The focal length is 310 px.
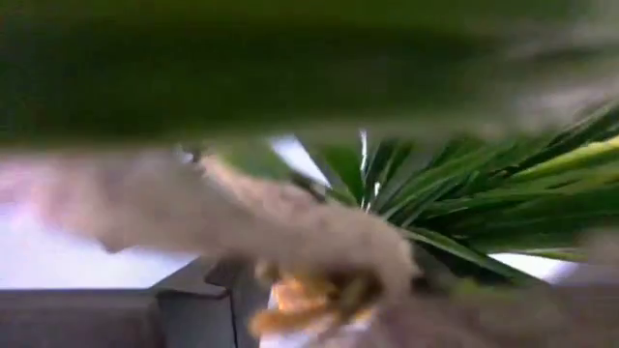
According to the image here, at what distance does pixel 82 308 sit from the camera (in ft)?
0.108

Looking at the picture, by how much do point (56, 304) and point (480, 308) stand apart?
64mm

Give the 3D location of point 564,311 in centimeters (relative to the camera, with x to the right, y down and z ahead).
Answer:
(3.3, 1.8, 4.0)

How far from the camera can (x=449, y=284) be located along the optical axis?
66 millimetres

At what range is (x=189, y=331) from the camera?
1.63 inches

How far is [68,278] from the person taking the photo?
0.767 ft

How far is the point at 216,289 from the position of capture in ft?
0.186

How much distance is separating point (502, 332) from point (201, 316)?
0.048 meters

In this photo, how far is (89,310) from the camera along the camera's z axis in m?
0.033

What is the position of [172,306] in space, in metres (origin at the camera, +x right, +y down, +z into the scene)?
(-0.016, 0.016, 0.037)

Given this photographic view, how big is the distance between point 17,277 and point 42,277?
16 mm

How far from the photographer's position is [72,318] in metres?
0.033

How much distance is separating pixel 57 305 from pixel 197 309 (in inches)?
0.66

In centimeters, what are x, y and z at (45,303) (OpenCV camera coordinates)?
(-2.8, 1.4, 3.3)

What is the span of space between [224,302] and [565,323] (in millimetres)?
51

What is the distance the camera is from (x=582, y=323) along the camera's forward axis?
38 mm

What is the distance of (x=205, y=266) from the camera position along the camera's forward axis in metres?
0.067
